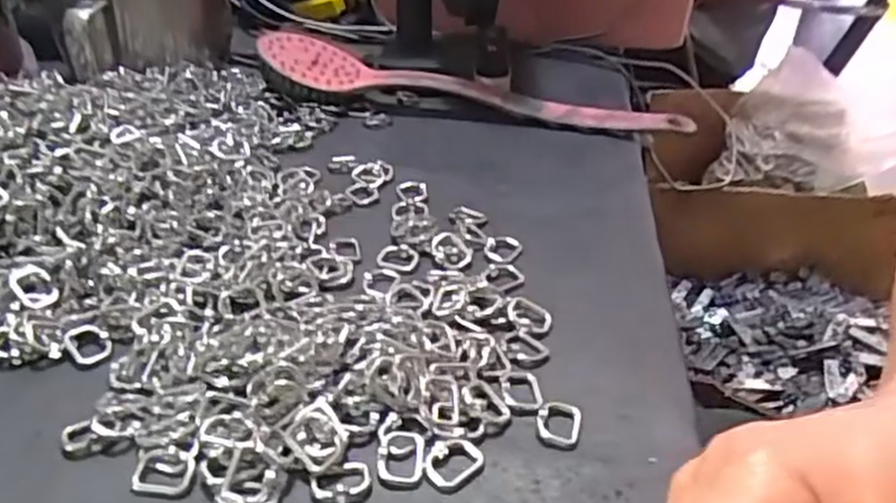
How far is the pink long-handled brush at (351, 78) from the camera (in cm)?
58.1
